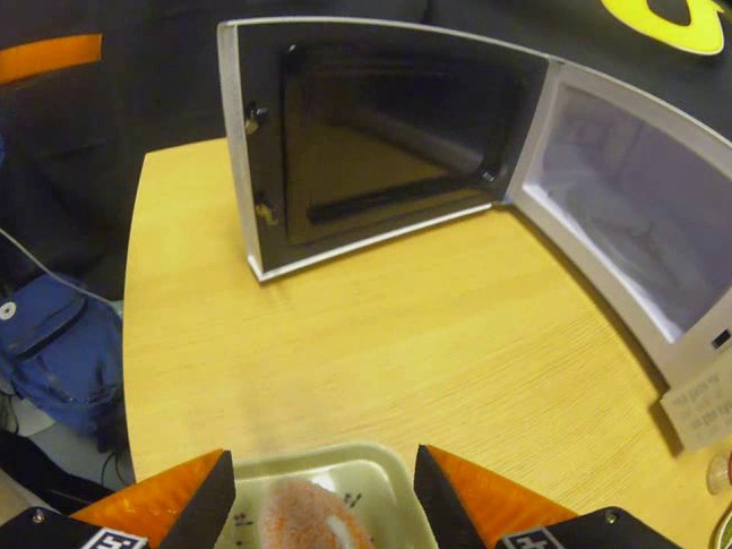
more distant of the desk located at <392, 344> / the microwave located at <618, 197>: The microwave.
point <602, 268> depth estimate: 361 mm.
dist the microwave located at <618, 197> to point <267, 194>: 415 mm.
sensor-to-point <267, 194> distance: 264 mm.
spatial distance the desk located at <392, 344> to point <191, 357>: 177 mm.
